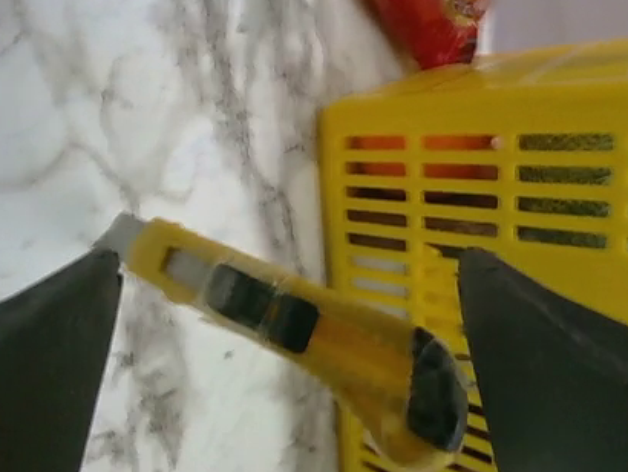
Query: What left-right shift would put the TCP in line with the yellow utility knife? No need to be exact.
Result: 0.02 meters to the right
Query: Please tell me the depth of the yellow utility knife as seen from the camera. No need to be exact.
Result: ~0.12 meters
